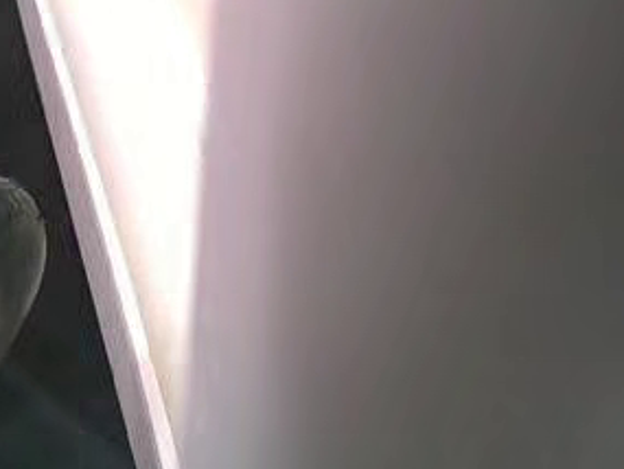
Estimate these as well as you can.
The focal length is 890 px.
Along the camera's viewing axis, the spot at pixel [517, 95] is 4.9cm out.
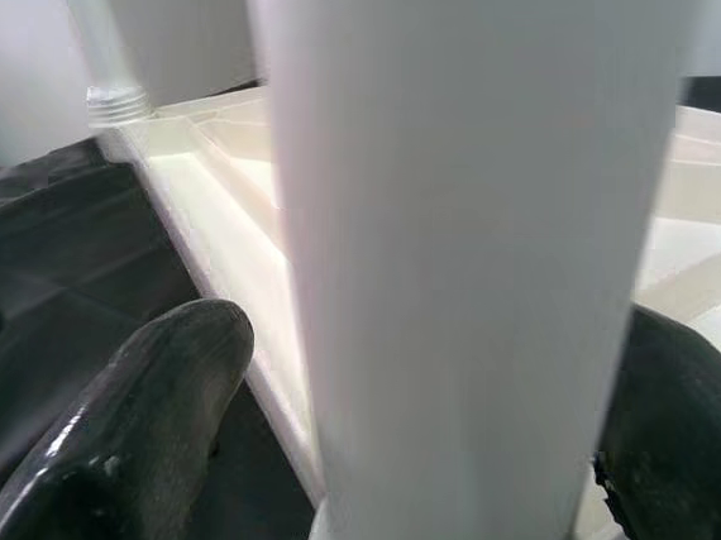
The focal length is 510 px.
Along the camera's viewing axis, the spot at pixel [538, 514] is 6.5cm out.
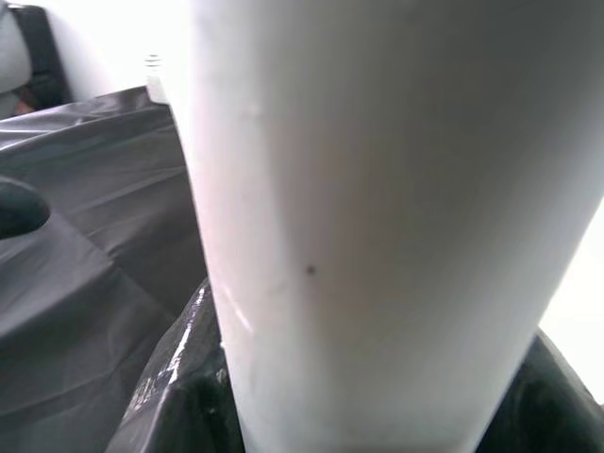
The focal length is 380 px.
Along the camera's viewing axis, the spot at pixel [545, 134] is 4.4cm out.
